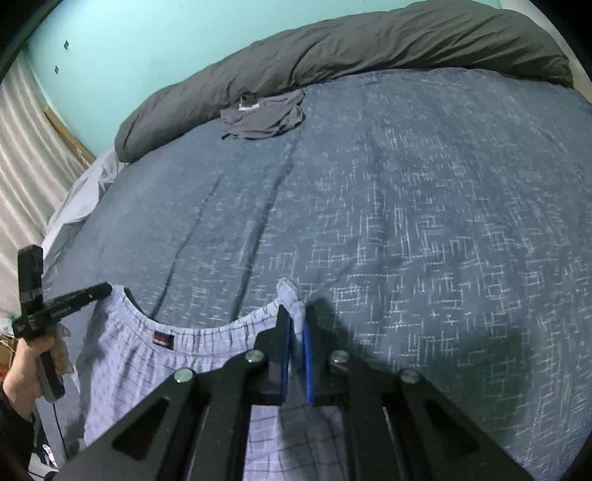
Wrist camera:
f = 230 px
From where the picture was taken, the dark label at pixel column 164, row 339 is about 0.165m away.
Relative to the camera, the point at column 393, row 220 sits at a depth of 0.167m.
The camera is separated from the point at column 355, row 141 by 0.251m.
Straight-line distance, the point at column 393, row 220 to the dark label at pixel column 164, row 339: 0.216m.
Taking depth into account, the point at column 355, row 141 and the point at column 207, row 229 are 0.209m apart.
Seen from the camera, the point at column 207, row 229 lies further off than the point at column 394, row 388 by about 0.188m.
